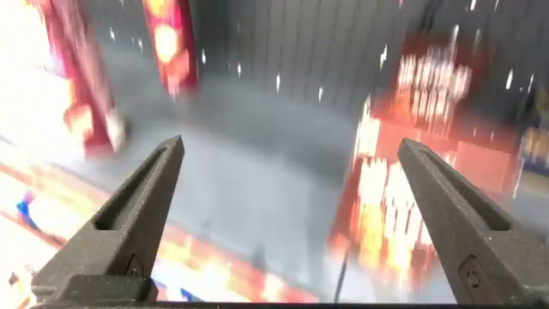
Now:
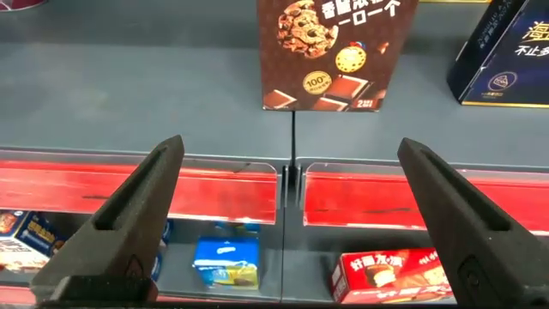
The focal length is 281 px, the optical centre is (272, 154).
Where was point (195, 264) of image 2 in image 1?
out of view
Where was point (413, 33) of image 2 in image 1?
hidden
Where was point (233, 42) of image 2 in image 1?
[320, 169]
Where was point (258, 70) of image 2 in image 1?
[331, 205]
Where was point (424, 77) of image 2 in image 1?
hidden
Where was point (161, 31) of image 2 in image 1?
[269, 140]
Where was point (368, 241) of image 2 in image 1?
out of view
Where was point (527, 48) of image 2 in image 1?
out of view
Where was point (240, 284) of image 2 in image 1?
out of view
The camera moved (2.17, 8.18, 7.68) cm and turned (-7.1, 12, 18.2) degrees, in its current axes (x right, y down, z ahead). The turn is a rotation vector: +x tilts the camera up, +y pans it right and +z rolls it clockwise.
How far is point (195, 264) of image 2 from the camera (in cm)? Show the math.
Same point in image 1: out of view, so can't triangulate
Depth ≈ 42.8 cm
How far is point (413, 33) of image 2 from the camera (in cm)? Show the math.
Same point in image 1: hidden, so can't triangulate
Depth ≈ 29.3 cm
